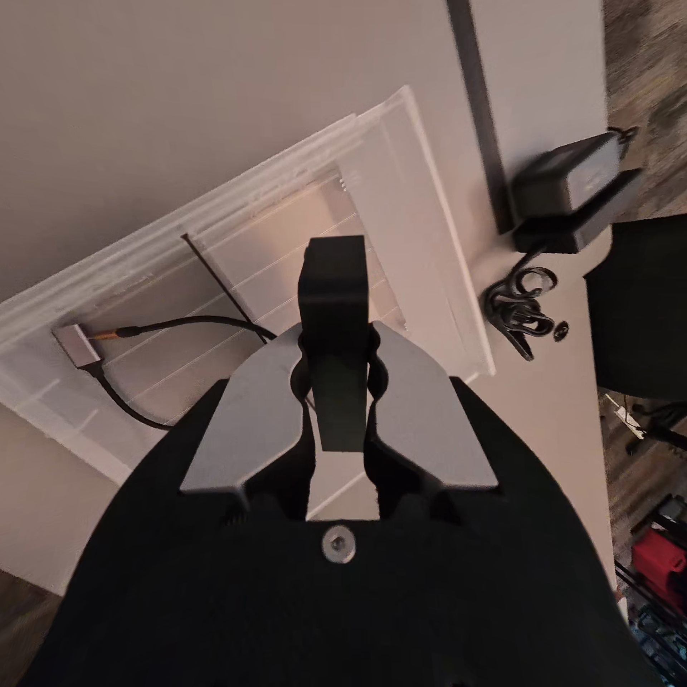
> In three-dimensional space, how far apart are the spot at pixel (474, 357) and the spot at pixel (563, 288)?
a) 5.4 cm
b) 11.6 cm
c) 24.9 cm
c
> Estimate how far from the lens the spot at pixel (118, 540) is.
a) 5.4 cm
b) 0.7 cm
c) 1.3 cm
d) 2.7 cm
a
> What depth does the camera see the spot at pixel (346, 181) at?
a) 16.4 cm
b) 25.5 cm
b
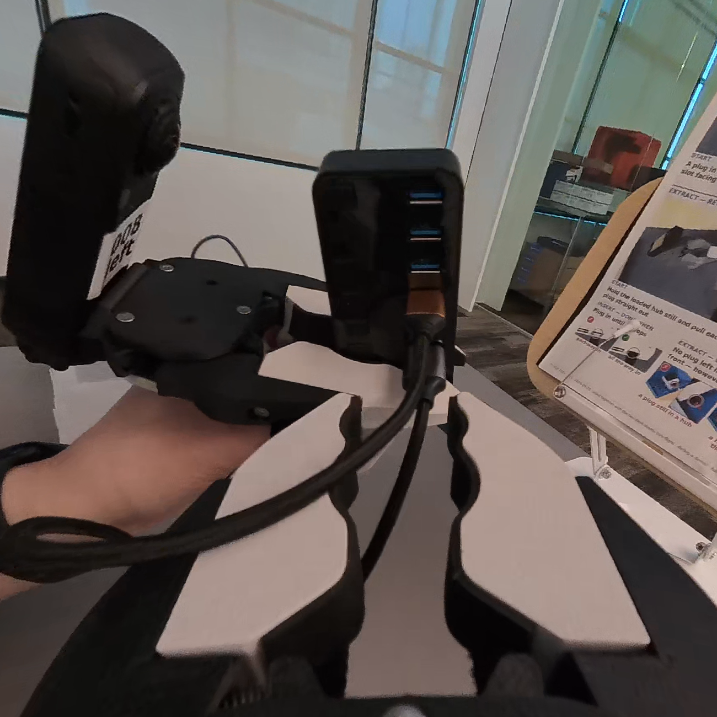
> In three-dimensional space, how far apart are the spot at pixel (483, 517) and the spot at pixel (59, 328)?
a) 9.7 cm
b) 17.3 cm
b
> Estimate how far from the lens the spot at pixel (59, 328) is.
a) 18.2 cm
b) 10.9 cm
a
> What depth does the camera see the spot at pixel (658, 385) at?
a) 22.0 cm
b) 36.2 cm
b
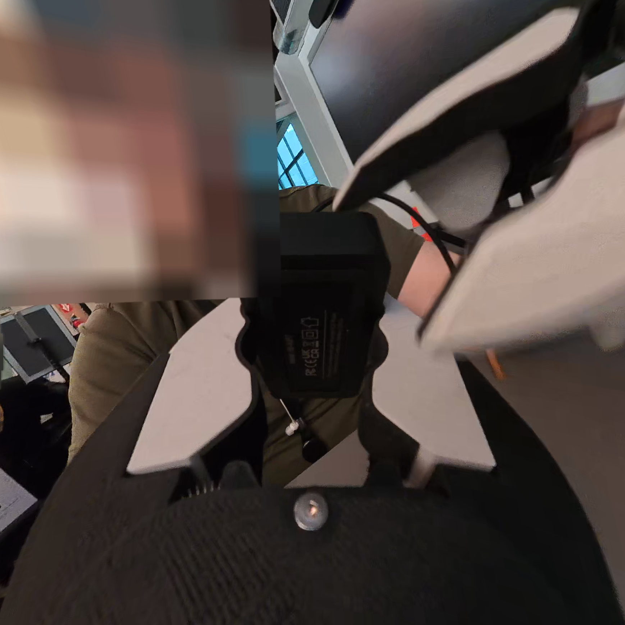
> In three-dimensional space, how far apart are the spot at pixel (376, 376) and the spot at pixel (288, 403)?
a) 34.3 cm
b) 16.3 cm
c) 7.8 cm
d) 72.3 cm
a
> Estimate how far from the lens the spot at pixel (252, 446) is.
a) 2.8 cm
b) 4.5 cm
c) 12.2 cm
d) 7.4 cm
d
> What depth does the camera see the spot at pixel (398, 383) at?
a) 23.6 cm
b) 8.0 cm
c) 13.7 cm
b
